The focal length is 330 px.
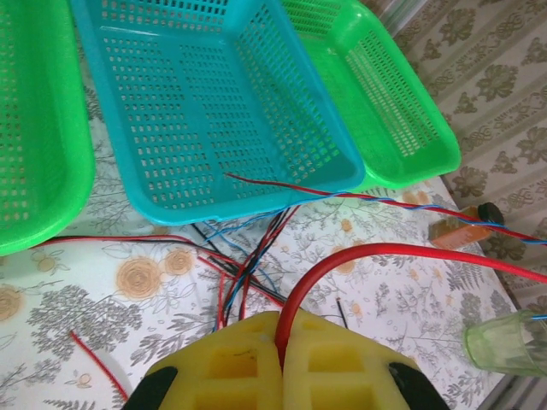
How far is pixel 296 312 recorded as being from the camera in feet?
0.267

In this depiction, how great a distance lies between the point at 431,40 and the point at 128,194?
0.722 metres

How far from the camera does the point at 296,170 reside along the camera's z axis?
447 mm

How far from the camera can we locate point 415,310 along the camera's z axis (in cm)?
48.1

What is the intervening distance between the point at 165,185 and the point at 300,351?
33.3 centimetres

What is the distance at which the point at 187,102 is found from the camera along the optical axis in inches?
17.19

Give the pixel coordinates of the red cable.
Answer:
(384,248)

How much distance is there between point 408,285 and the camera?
19.55 inches

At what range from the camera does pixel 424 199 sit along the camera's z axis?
615mm

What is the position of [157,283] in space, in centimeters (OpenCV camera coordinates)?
(-11.7, 7.6, 32.7)

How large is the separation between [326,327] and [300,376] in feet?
0.066

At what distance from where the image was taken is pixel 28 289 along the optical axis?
0.902 feet

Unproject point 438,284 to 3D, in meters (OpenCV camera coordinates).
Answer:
(0.259, 0.127, 0.529)

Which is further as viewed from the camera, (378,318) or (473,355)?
(473,355)

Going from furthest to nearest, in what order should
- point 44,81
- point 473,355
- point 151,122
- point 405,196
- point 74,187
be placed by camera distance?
point 405,196, point 473,355, point 151,122, point 44,81, point 74,187

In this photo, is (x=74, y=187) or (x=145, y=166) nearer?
(x=74, y=187)

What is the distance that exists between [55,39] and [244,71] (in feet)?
0.879

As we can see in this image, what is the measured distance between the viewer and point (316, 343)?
0.072 m
